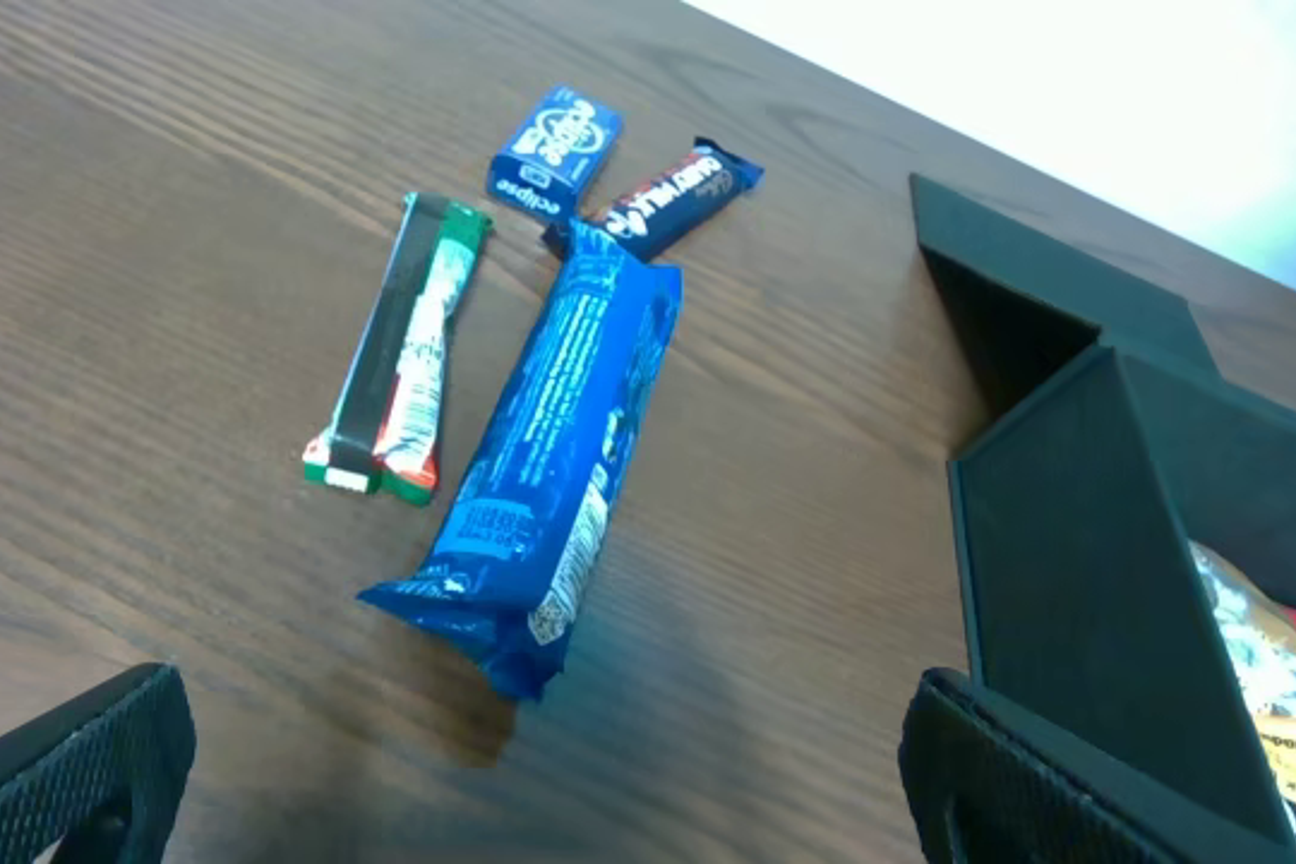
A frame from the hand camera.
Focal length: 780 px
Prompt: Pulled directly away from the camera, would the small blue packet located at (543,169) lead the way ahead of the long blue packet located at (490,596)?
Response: yes

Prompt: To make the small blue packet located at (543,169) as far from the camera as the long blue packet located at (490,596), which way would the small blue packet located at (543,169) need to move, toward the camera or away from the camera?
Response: toward the camera

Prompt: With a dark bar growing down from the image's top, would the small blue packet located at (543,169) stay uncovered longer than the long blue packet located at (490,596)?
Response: no

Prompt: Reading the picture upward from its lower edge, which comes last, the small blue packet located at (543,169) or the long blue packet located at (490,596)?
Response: the small blue packet

